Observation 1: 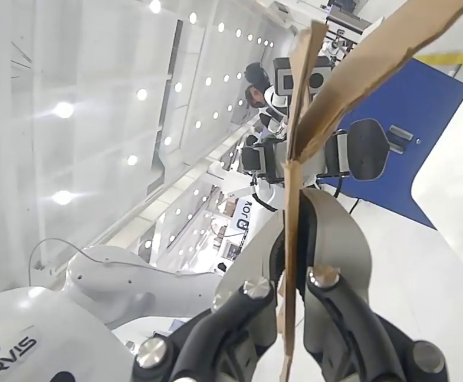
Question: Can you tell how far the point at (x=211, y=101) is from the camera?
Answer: Roughly 6.83 meters.

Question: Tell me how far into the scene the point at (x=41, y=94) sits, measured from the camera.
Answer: I'd say 3.73 meters.

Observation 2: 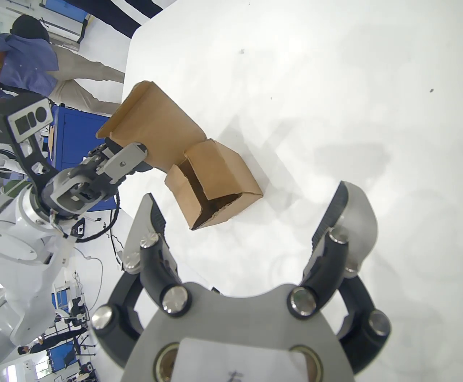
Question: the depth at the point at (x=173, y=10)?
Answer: 0.41 meters or so.

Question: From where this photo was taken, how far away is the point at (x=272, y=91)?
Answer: Roughly 0.25 meters from the viewpoint.

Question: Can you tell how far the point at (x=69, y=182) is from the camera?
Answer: 0.18 meters or so.

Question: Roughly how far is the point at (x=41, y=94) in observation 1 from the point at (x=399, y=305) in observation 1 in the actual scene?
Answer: Around 4.34 meters.

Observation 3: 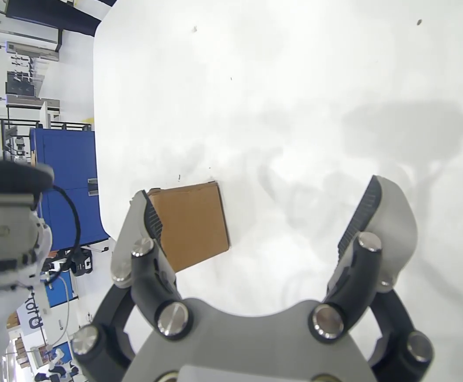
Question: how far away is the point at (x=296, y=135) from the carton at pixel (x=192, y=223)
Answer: Somewhere around 0.14 meters.

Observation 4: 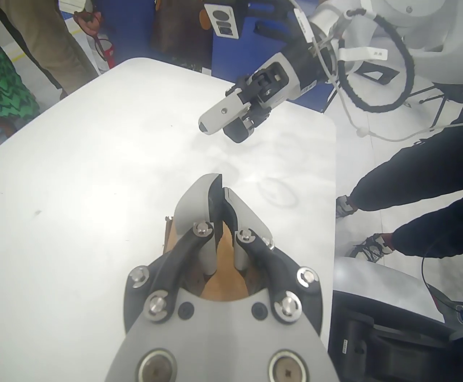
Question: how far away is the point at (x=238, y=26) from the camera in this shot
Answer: Roughly 0.19 meters from the viewpoint.

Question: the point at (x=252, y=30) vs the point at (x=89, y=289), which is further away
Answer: Looks like the point at (x=252, y=30).

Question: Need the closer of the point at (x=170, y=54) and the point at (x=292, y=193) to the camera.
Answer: Closer: the point at (x=292, y=193)

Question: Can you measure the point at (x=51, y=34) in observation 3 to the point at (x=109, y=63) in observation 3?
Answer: Best guess: 5.24 meters.

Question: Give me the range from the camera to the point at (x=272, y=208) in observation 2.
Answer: About 0.25 meters from the camera.

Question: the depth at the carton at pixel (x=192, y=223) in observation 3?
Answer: About 0.23 meters from the camera.

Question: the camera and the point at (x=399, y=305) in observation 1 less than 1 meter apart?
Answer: no

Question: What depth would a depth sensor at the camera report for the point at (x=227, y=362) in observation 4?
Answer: 0.05 meters from the camera.

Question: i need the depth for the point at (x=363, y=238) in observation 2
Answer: Maybe 0.07 meters.

